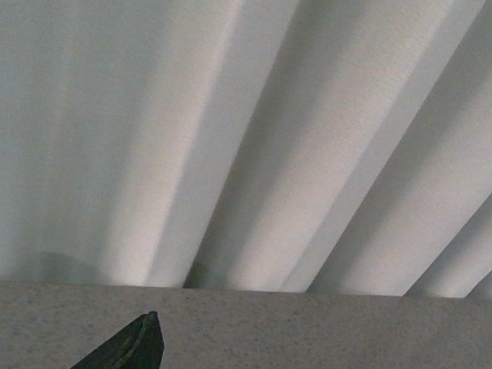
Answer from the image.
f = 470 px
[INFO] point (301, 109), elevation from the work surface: 0.21 m
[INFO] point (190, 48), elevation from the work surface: 0.24 m
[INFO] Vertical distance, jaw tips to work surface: 0.29 m
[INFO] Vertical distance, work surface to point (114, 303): 0.00 m
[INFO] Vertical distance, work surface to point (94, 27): 0.22 m
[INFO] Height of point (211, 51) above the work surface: 0.25 m
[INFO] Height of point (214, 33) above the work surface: 0.26 m
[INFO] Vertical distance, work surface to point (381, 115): 0.25 m
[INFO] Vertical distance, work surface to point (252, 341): 0.00 m
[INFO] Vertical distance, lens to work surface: 0.35 m
